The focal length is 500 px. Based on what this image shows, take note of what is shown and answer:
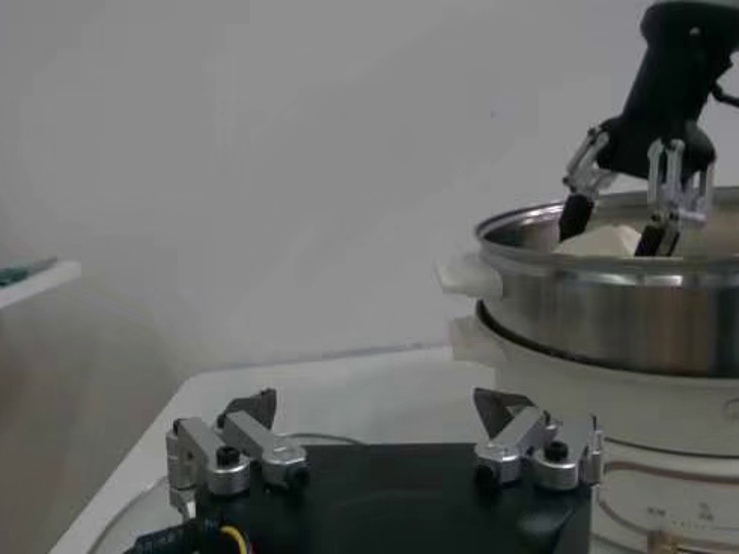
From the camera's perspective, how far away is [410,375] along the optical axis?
0.670 m

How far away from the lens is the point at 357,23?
656mm

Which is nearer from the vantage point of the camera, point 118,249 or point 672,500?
point 672,500

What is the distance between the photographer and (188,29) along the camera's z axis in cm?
65.8

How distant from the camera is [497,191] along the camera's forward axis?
27.84 inches

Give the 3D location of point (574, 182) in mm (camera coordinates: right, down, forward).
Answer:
(170, -78, 423)

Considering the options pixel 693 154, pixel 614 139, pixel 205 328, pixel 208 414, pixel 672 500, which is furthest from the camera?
pixel 205 328

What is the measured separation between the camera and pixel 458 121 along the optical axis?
2.247ft

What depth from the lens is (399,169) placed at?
2.300 feet

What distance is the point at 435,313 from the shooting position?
29.55 inches

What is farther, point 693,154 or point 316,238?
point 316,238

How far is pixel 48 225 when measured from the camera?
72.3 centimetres

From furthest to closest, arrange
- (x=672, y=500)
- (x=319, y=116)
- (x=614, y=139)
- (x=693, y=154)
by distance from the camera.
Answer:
(x=319, y=116), (x=614, y=139), (x=693, y=154), (x=672, y=500)

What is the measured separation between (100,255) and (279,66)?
0.386 metres

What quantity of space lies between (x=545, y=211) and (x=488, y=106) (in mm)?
236

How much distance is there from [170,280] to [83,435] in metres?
0.324

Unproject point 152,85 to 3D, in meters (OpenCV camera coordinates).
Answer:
(-0.301, -0.266, 0.676)

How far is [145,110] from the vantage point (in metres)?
0.684

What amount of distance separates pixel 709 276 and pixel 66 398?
87.9 centimetres

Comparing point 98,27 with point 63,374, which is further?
point 63,374

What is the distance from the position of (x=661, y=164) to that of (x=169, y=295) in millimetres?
653

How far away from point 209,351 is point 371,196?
0.348 m

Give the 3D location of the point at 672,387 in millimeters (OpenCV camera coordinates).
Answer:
(180, 66, 301)
